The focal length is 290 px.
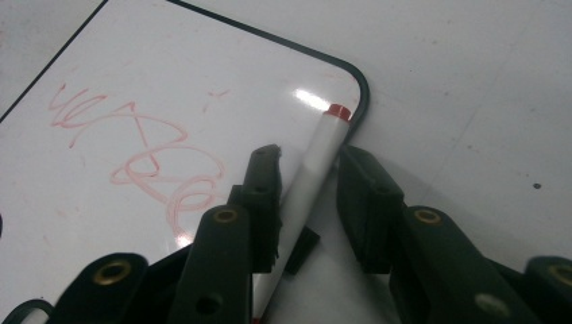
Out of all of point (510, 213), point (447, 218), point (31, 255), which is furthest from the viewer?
point (31, 255)

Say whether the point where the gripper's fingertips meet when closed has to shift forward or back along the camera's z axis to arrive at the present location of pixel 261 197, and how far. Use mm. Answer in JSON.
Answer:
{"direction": "back", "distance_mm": 40}

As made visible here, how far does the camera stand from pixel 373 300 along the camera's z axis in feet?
0.312

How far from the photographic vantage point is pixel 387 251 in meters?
0.074

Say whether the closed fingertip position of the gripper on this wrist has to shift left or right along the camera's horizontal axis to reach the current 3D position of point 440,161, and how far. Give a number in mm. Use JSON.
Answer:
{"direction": "right", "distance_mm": 46}

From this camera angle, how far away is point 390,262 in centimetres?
7.4

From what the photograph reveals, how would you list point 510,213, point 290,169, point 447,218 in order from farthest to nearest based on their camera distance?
point 290,169
point 510,213
point 447,218

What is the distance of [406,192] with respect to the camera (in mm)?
104

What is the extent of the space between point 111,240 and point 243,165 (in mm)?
70

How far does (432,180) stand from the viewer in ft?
0.336

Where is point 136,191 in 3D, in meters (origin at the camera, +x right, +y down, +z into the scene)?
(-0.069, 0.014, 0.136)

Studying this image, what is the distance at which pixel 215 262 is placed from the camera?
5.6cm

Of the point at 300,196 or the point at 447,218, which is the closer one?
the point at 447,218

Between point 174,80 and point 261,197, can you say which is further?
point 174,80

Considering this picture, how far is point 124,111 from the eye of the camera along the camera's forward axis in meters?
0.158

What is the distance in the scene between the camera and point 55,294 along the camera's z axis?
0.426 feet

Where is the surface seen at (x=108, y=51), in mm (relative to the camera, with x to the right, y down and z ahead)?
(-111, -69, 183)

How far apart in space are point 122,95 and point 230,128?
0.077 m

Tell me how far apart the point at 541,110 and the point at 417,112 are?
0.128ft

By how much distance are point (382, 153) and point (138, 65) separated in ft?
0.476

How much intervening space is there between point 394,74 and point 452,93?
23mm

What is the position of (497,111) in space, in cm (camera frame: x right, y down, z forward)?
(7.6, -1.8, 10.4)

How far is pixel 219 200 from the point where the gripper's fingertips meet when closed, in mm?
39

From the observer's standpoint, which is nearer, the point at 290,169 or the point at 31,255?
the point at 290,169

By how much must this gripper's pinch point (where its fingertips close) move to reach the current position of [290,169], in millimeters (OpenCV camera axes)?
(-7, -3, 5)

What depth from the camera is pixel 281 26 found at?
0.492 feet

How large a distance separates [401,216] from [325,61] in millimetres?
85
